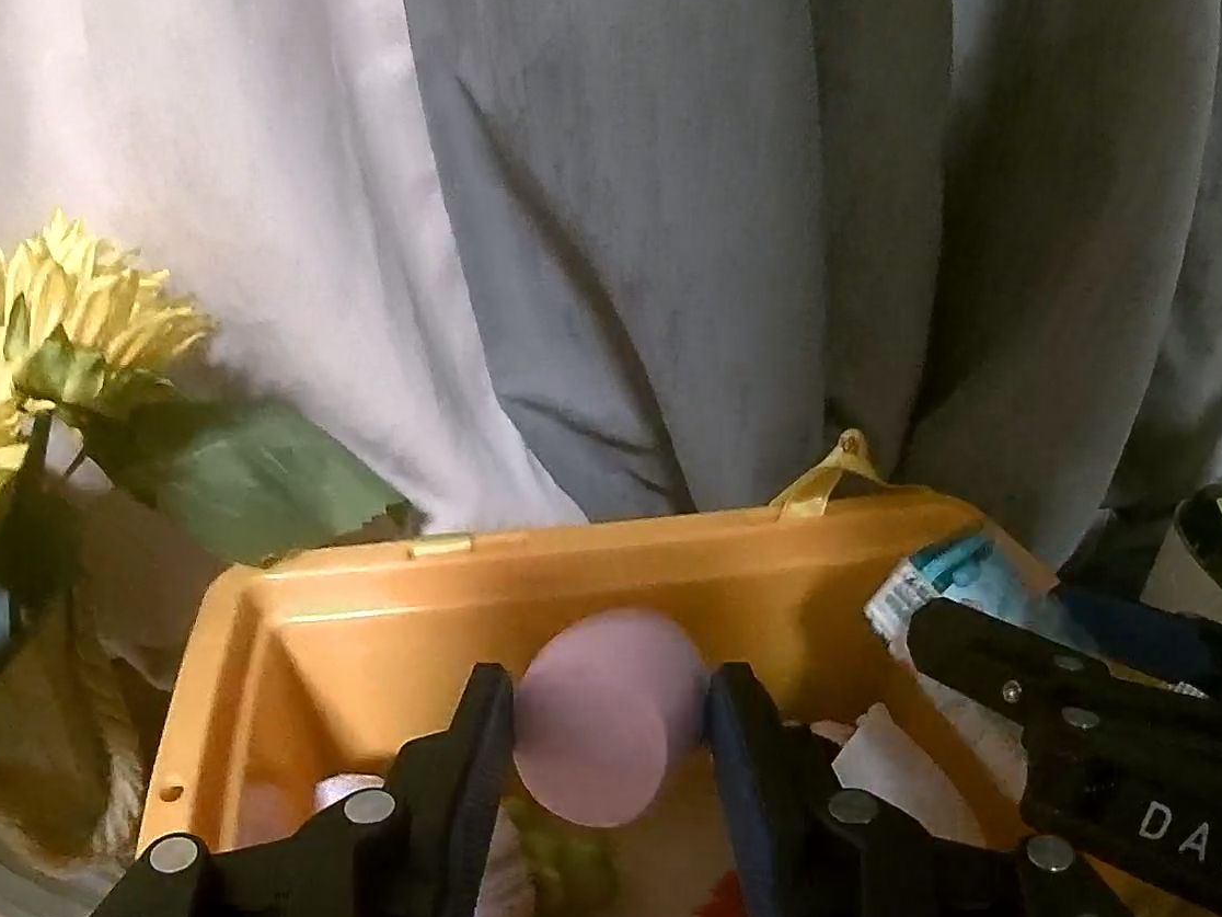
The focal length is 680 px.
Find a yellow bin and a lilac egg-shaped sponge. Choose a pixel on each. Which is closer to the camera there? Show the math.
Yellow bin: at (318, 663), depth ≈ 20.7 cm
Lilac egg-shaped sponge: at (609, 707), depth ≈ 11.6 cm
Comparison: 11.6 < 20.7
Closer: lilac egg-shaped sponge
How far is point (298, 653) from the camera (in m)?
0.203
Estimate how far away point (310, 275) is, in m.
0.205
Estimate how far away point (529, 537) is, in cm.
22.5
